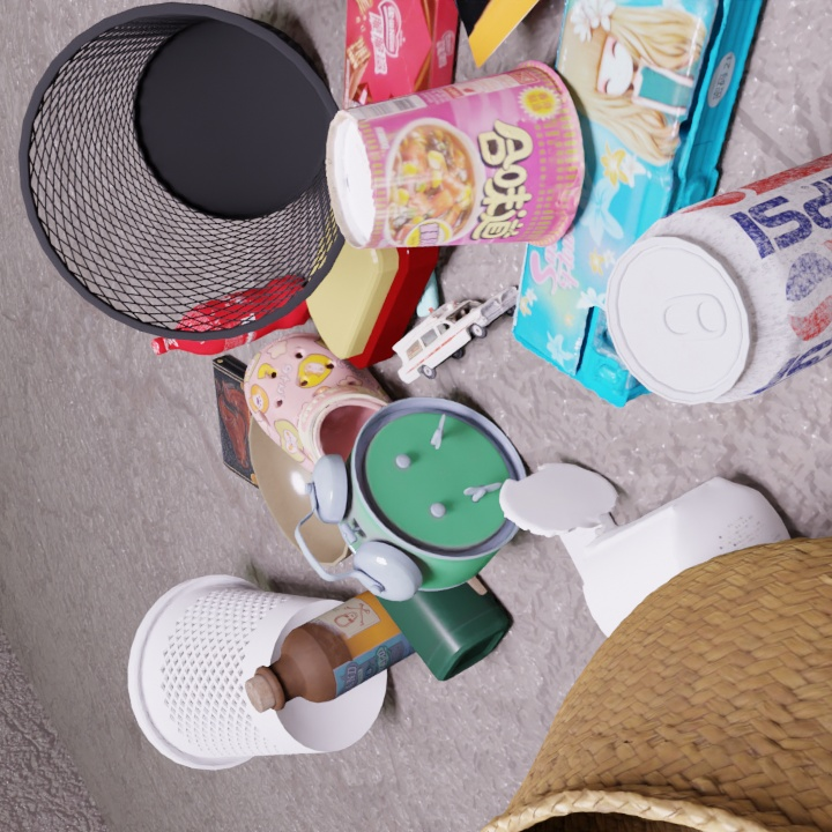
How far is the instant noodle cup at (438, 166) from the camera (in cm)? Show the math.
Endpoints: (325, 154), (584, 154)
True span ≈ 13.4 cm
Span in pixels = 584 - 325 = 259 px
Focal length ≈ 1060 px
Depth = focal length * true span / span in pixels = 1060 * 13.4 / 259 = 54.8 cm
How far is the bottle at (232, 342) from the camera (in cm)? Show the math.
Endpoints: (155, 353), (302, 301)
True span ≈ 12.4 cm
Span in pixels = sqrt((302 - 155)^2 + (353 - 301)^2) = 156 px
Depth = focal length * true span / span in pixels = 1060 * 12.4 / 156 = 84.3 cm
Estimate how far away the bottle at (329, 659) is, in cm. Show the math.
Endpoints: (249, 699), (394, 620)
True span ≈ 14.0 cm
Span in pixels = sqrt((394 - 249)^2 + (699 - 620)^2) = 165 px
Depth = focal length * true span / span in pixels = 1060 * 14.0 / 165 = 89.9 cm
